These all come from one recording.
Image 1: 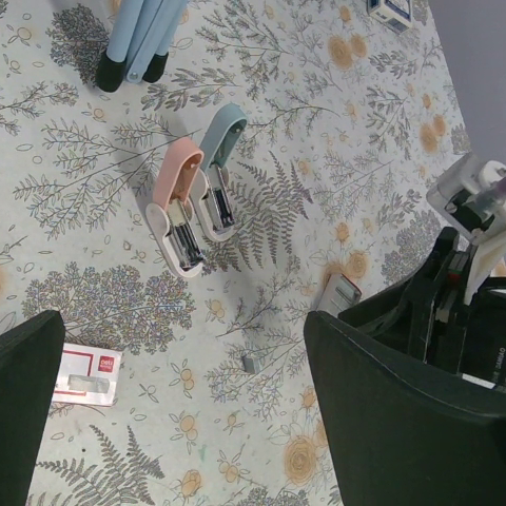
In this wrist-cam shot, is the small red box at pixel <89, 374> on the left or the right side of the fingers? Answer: Should be left.
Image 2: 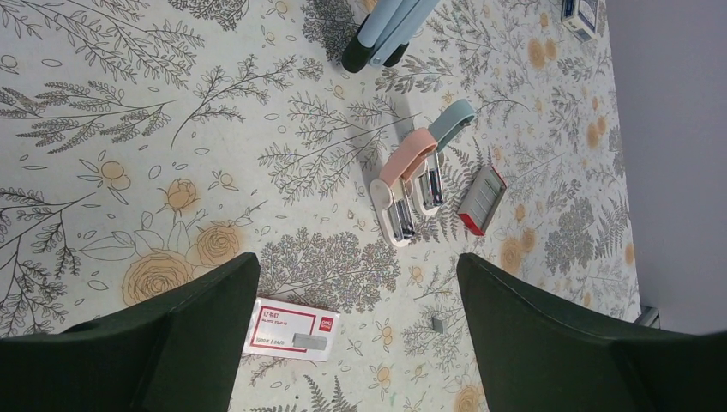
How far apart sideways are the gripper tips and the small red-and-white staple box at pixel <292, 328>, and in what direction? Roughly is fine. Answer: Close to 0.05 m left.
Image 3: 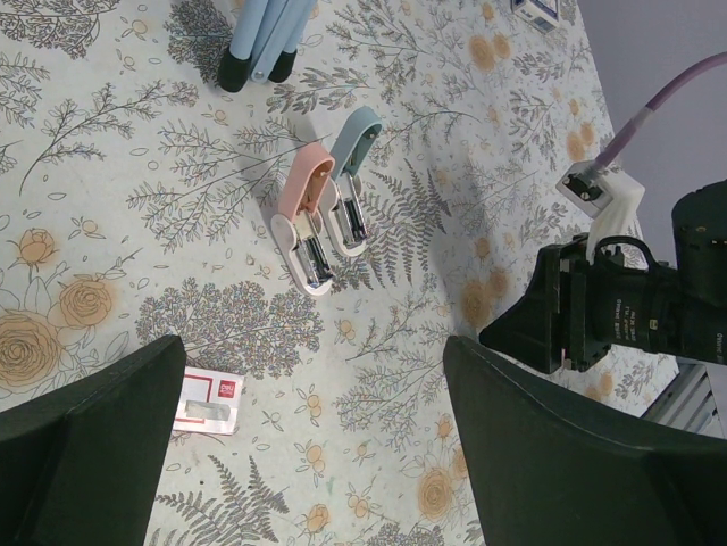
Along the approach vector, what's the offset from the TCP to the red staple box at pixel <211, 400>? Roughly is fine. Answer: 0.05 m ahead.
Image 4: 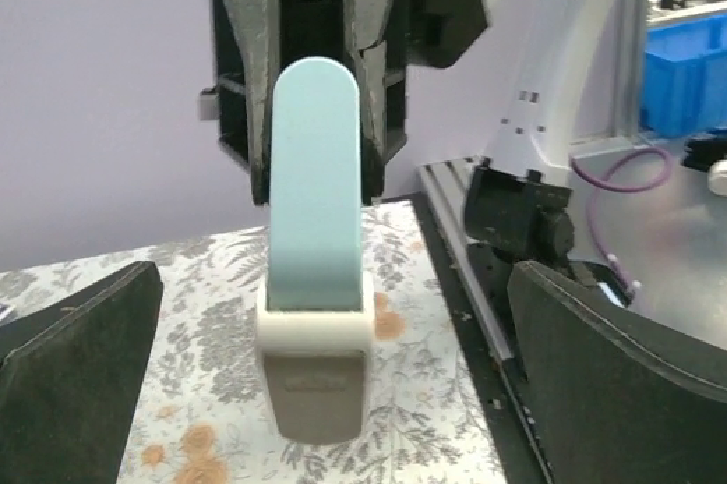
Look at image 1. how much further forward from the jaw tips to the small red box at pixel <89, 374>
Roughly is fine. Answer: 0.05 m more.
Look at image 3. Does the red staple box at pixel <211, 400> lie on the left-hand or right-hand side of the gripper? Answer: Left, judging by the image.
